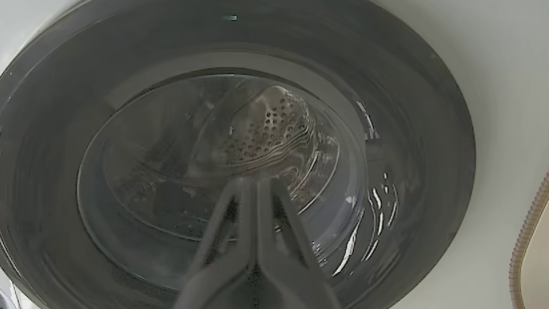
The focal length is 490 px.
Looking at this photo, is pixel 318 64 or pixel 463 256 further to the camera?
pixel 463 256

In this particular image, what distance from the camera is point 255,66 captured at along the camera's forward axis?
41.7 centimetres

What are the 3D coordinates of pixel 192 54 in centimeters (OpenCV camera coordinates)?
(-6.7, -8.1, 39.1)

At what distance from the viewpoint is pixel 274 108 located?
0.516 meters

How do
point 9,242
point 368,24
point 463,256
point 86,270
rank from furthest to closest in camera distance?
point 463,256 > point 86,270 > point 9,242 > point 368,24

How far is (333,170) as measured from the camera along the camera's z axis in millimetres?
552

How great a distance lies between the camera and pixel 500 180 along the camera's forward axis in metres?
0.554

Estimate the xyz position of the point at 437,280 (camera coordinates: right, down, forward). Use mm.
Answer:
(202, 157, 628)

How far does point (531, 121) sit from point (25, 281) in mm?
548

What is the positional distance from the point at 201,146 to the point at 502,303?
45.9cm

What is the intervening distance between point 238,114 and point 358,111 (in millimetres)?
129

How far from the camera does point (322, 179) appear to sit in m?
0.567

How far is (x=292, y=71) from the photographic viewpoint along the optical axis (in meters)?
0.423

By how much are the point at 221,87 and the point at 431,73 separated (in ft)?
0.648

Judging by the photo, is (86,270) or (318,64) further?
(86,270)

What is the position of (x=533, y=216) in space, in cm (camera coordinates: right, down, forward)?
(27.4, 6.6, 53.9)

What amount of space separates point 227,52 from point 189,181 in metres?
0.202

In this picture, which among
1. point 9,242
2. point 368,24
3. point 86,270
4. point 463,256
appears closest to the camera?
point 368,24

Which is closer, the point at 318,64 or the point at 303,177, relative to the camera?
the point at 318,64

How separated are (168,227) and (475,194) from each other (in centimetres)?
35.0

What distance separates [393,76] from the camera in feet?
1.387

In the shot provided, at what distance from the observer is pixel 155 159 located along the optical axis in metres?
0.520

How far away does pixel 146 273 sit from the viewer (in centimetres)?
57.4
